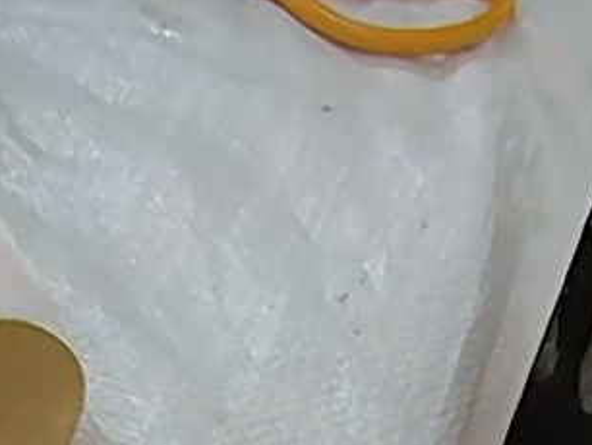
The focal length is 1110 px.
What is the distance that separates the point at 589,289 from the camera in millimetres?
933

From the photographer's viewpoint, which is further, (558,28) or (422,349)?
(558,28)

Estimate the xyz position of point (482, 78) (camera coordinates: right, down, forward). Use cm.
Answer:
(7.0, -5.4, 41.7)

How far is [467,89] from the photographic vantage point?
16.24 inches

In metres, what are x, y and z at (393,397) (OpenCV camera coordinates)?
(0.029, 0.052, 0.329)

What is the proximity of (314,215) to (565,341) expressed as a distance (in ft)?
2.12

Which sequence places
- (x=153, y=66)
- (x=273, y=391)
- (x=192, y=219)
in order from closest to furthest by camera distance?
1. (x=273, y=391)
2. (x=192, y=219)
3. (x=153, y=66)

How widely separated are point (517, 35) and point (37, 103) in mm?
182

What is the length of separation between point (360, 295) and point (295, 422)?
53 millimetres

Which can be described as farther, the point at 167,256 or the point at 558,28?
the point at 558,28

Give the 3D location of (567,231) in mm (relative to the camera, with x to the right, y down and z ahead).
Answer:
(99, 3, 405)

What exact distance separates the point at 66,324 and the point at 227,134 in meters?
0.10

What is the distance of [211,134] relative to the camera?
393 millimetres

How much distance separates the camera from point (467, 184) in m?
0.38

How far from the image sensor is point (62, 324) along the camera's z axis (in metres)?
0.32

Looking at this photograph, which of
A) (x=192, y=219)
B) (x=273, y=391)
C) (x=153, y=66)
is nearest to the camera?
(x=273, y=391)

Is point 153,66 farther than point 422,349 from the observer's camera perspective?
Yes

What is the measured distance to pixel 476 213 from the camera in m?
0.38

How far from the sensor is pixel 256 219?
368 millimetres

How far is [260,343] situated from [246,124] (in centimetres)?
9.5

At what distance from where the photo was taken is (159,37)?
0.43 metres

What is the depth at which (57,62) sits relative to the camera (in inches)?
16.34

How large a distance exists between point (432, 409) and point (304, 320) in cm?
4.7
